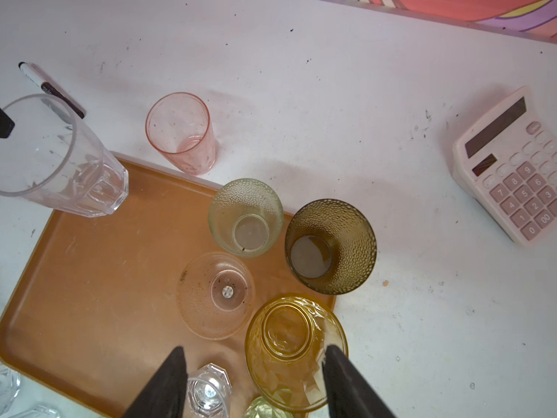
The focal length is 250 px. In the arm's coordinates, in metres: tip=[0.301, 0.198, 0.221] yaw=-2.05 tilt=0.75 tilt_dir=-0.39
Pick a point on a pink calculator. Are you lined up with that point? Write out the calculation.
Pink calculator: pixel (515, 167)
Going straight down, the gripper lands at: (260, 323)
Error right in the image: about 0.301 m
Error up in the image: about 0.156 m
Image right, in the arm's axes = (cos(yaw), sin(yaw)) = (cos(-2.05), sin(-2.05)) = (-0.461, -0.887)
Image up, in the arm's axes = (-sin(yaw), cos(yaw)) = (0.887, -0.461)
Move = error right * image right + error up * image up = 0.301 * (-0.461, -0.887) + 0.156 * (0.887, -0.461) = (0.000, -0.339) m
Goal = tip + move = (0.301, 0.198) + (0.000, -0.339) = (0.301, -0.141) m
Length of the move = sqrt(0.000^2 + (-0.339)^2) = 0.339 m
Lined up (within 0.02 m)? 0.339 >= 0.02, so no
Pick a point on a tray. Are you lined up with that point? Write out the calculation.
Tray: pixel (90, 327)
Going straight down, the gripper lands at: (260, 323)
Error right in the image: about -0.211 m
Error up in the image: about -0.014 m
Image right, in the arm's axes = (cos(yaw), sin(yaw)) = (cos(-2.05), sin(-2.05)) = (-0.461, -0.887)
Image up, in the arm's axes = (-sin(yaw), cos(yaw)) = (0.887, -0.461)
Move = error right * image right + error up * image up = -0.211 * (-0.461, -0.887) + (-0.014) * (0.887, -0.461) = (0.085, 0.194) m
Goal = tip + move = (0.301, 0.198) + (0.085, 0.194) = (0.386, 0.392) m
Length of the move = sqrt(0.085^2 + 0.194^2) = 0.212 m
Lined up (within 0.02 m)? 0.212 >= 0.02, so no
